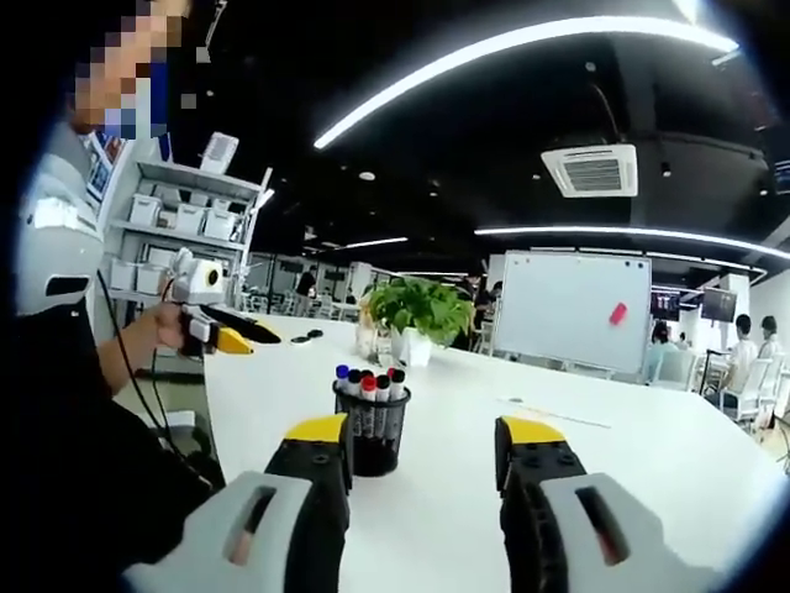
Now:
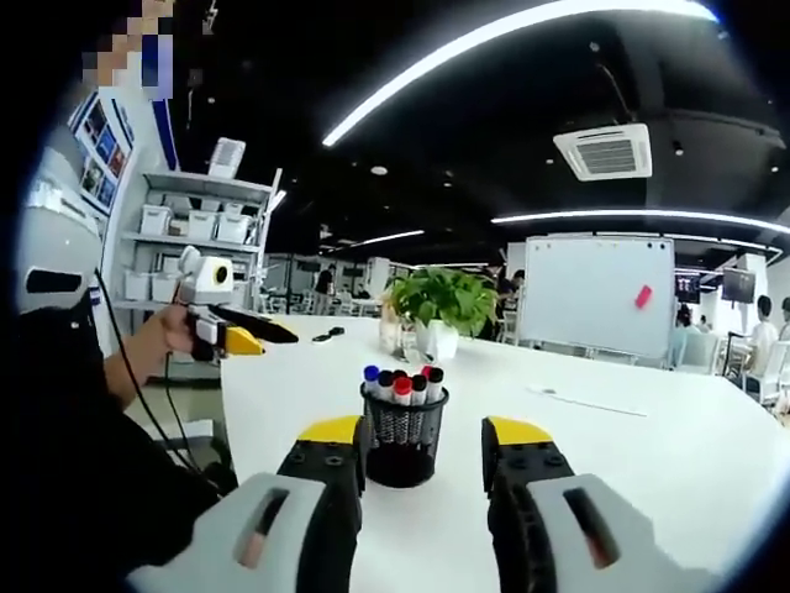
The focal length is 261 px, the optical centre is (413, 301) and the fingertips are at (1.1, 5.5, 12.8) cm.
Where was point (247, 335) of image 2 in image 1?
[237, 336]
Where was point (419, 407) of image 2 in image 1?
[383, 403]
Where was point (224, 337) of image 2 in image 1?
[216, 337]
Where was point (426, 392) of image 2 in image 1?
[389, 390]
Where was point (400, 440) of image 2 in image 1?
[367, 434]
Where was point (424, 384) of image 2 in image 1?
[387, 383]
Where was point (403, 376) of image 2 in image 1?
[370, 375]
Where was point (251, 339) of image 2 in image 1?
[240, 339]
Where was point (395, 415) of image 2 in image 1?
[362, 410]
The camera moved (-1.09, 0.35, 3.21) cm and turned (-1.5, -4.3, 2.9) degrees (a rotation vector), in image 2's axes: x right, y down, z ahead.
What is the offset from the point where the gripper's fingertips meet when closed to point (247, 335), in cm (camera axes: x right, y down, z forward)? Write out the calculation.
In image 1: (237, 336)
Lens distortion: too large to triangulate
Depth by eye ~ 24.4 cm
Right of the camera ~ -18.4 cm
Down from the camera ~ 3.7 cm
From the fingertips = (right, down, depth) - fingertips = (-18.4, 3.7, 24.4) - (1.1, 5.5, 12.8) = (-19.5, -1.8, 11.6) cm
Between the fingers? no
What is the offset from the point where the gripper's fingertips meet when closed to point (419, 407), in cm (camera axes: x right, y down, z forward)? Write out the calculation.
In image 1: (383, 403)
Lens distortion: too large to triangulate
Depth by eye ~ 21.2 cm
Right of the camera ~ 0.4 cm
Down from the camera ~ 9.1 cm
From the fingertips = (right, down, depth) - fingertips = (0.4, 9.1, 21.2) - (1.1, 5.5, 12.8) = (-0.7, 3.6, 8.4) cm
Between the fingers? no
